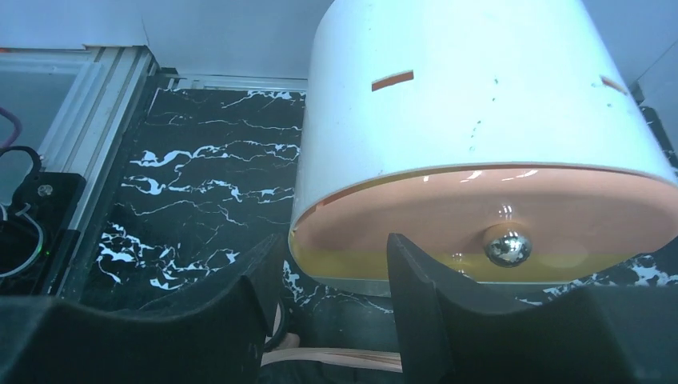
Find the depth of point (436,236). Tell me briefly.

It's roughly 18.6 cm from the lens.

how far apart point (436,236) and point (133,34)
Tell me briefly.

My estimate is 53.3 cm.

Find the distance between point (0,192) and the camera. Tell me briefly.

That's 41.3 cm.

Point (511,45) closer than point (133,34)? True or false?

True.

depth from camera for point (504,175)
Tell me briefly.

Close to 14.3 cm.

point (368,140) further than 20 cm from cam
True or false?

False.

distance from camera to point (245,51)? Tell me briefly.

Roughly 51.1 cm.

Kindly provide the distance between point (511,45) and point (368,140). Tell me briefly.

It comes to 8.5 cm.

